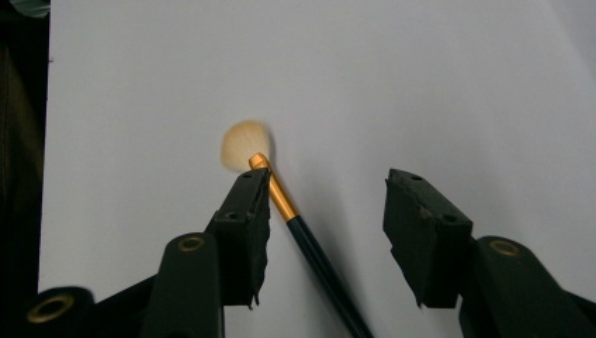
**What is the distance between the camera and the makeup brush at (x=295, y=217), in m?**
0.137 metres from the camera.

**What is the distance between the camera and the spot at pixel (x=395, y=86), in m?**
0.163 metres from the camera.

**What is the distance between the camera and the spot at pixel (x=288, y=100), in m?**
0.163 metres from the camera.

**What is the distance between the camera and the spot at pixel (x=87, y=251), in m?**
0.142 metres from the camera.

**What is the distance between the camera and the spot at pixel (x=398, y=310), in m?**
0.127 metres from the camera.

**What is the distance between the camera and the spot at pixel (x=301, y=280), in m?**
0.132 metres from the camera.

